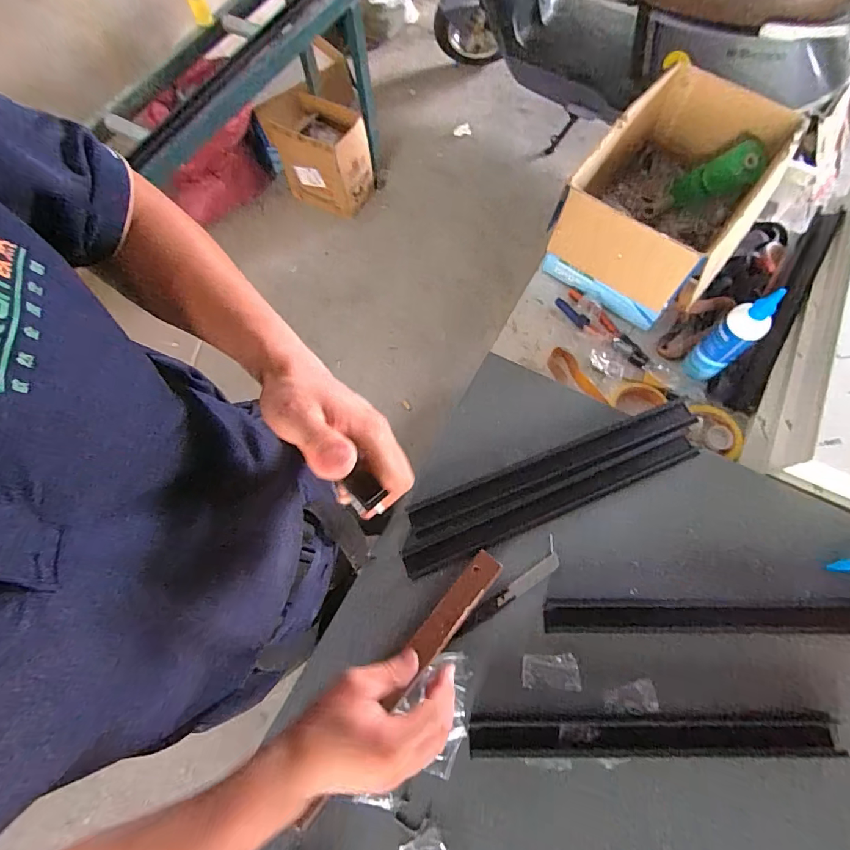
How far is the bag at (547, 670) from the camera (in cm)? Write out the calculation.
Opposite edges: (520, 672), (580, 672)
Actual size ≈ 7.3 cm
Apparent size = 580 - 520 = 60 px
Focal length ≈ 450 px
Depth = focal length * actual size / apparent size = 450 * 7.3 / 60 = 54.8 cm
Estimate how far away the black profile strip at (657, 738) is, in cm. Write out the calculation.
Opposite edges: (468, 735), (835, 735)
Actual size ≈ 41.4 cm
Apparent size = 835 - 468 = 367 px
Depth = focal length * actual size / apparent size = 450 * 41.4 / 367 = 50.8 cm
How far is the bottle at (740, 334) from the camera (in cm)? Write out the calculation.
Opposite edges: (688, 376), (785, 289)
Actual size ≈ 19.4 cm
Apparent size = sqrt((785 - 688)^2 + (376 - 289)^2) = 130 px
Depth = focal length * actual size / apparent size = 450 * 19.4 / 130 = 67.2 cm
